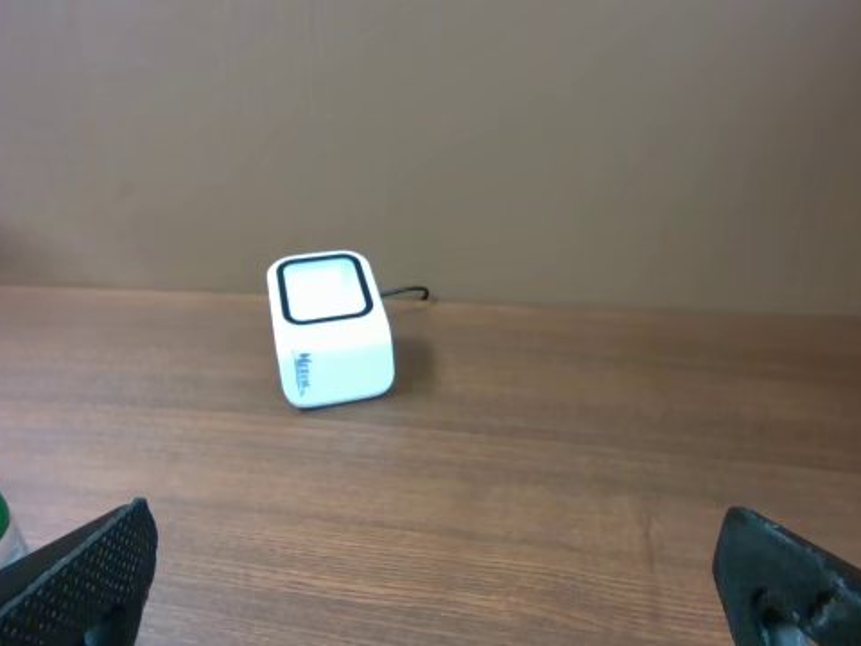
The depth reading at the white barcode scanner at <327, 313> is 46.4cm.
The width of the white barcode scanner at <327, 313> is 8.5cm.
